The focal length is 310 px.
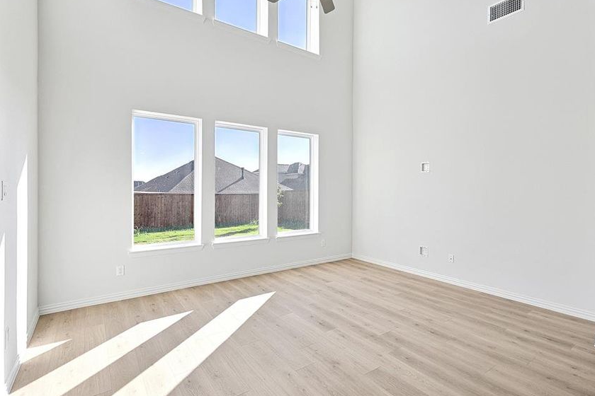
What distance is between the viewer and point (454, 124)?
4.12 m

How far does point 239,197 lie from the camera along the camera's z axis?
4.45 m

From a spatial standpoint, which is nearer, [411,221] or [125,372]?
[125,372]

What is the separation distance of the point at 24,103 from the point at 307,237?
3.81 meters

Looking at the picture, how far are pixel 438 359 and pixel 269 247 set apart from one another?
9.17 feet

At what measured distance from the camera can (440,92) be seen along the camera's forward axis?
168 inches

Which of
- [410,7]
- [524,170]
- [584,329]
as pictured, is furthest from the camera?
[410,7]

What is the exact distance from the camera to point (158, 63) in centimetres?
361

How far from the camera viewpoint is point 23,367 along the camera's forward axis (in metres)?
2.16

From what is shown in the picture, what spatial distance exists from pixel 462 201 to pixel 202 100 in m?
3.65

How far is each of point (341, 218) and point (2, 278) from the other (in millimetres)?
4440

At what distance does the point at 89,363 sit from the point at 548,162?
4.64 meters

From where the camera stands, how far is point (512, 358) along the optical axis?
2.33 metres

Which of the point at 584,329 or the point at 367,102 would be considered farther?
the point at 367,102

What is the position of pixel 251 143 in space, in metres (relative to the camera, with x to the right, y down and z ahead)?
(-0.68, -0.82, 4.54)

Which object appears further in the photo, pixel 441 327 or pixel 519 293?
pixel 519 293

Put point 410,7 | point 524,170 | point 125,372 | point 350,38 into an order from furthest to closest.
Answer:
point 350,38, point 410,7, point 524,170, point 125,372

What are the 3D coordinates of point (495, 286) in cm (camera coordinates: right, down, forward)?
(240, 107, 375)

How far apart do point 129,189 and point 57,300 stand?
52.3 inches

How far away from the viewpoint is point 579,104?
10.2 feet

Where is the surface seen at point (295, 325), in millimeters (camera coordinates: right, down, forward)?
(-24, 1192, 2877)

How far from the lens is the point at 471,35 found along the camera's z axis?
394cm

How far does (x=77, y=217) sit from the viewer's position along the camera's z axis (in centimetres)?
322
